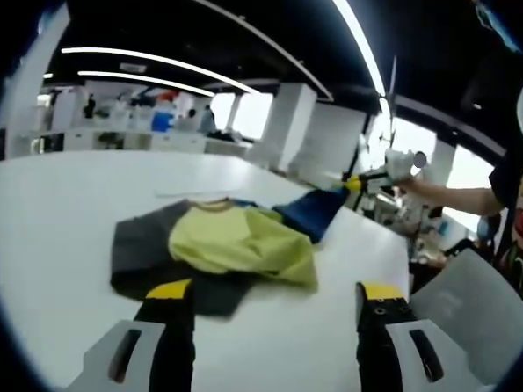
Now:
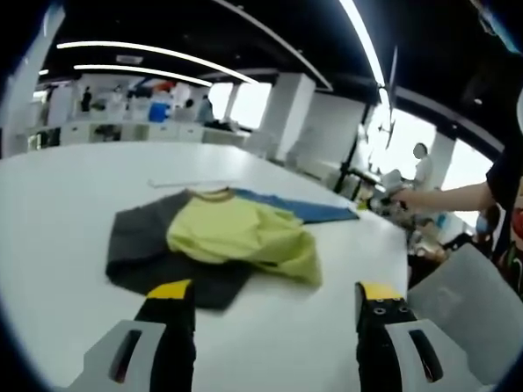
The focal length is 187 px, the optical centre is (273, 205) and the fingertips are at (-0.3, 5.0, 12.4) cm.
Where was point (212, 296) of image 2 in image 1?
[215, 302]
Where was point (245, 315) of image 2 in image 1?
[248, 324]
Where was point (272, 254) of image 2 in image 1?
[272, 262]
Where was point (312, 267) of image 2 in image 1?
[312, 272]
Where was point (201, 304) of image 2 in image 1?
[203, 311]
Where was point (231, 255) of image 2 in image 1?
[233, 265]
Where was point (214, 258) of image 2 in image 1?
[216, 268]
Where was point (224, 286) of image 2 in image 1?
[227, 292]
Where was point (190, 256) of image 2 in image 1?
[192, 265]
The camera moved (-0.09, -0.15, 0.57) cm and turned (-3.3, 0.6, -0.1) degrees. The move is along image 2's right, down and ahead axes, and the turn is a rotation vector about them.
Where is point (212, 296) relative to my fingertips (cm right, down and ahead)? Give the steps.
Same point in image 1: (215, 302)
Lens distortion: too large to triangulate
Depth ~ 19.4 cm
Right of the camera ~ -7.1 cm
Down from the camera ~ 10.7 cm
Offset = (right, down, depth) - fingertips = (-7.1, 10.7, 19.4) - (-0.3, 5.0, 12.4) = (-6.8, 5.7, 7.0) cm
Between the fingers? no
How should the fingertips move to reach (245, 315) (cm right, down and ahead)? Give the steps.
Same point in image 1: (248, 324)
Lens distortion: too large to triangulate
Depth ~ 18.6 cm
Right of the camera ~ -3.2 cm
Down from the camera ~ 12.7 cm
Offset = (right, down, depth) - fingertips = (-3.2, 12.7, 18.6) - (-0.3, 5.0, 12.4) = (-2.9, 7.7, 6.2) cm
Between the fingers? no
